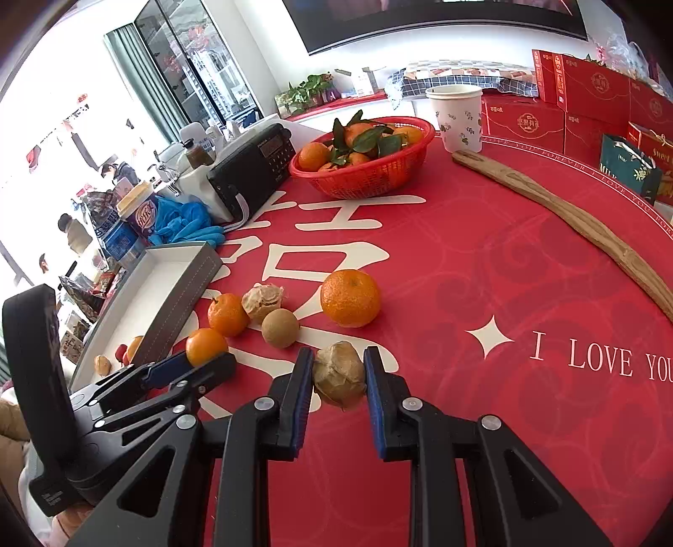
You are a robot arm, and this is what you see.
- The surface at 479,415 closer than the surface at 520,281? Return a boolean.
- True
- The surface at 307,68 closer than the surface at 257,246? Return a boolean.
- False
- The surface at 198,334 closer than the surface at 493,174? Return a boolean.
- True
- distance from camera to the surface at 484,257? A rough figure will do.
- 166 mm
